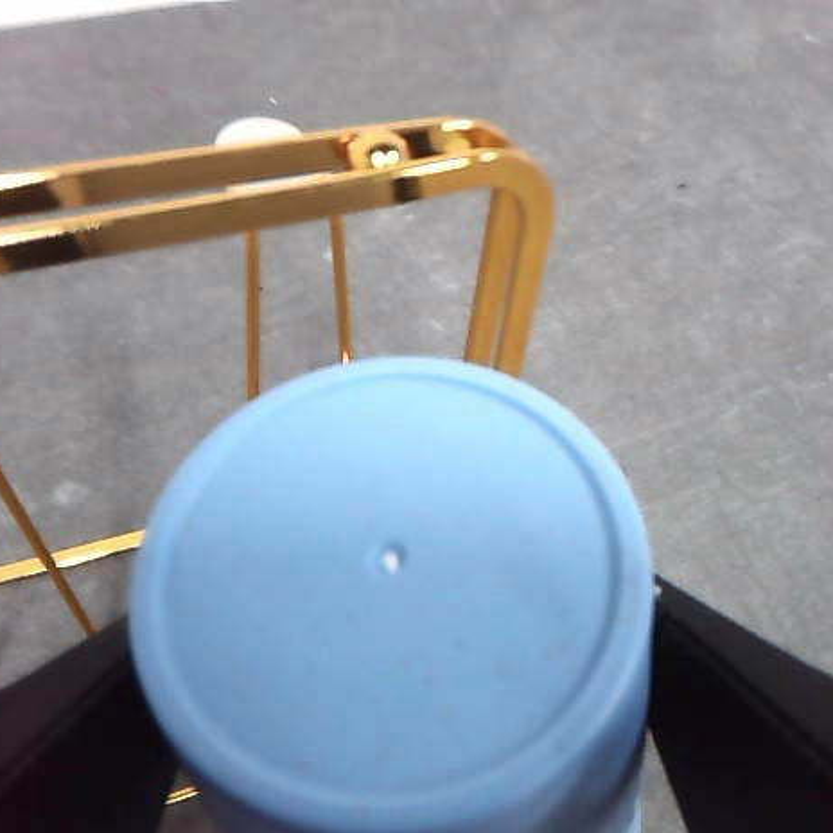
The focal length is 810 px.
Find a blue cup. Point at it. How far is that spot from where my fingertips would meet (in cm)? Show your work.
Where the fingertips would meet: pixel (416, 596), depth: about 13.3 cm
Blue cup: pixel (390, 614), depth: about 8.5 cm
Forward = object depth - fingertip depth = 8.5 - 13.3 = -4.8 cm
Right of the fingertips: about -0.3 cm
Down from the fingertips: about -0.8 cm
Total distance = sqrt(forward^2 + right^2 + down^2) = sqrt((-4.8)^2 + (-0.3)^2 + (-0.8)^2) = 4.9 cm
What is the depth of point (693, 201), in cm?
42.9
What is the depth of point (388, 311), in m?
0.363
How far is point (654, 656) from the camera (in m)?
0.113
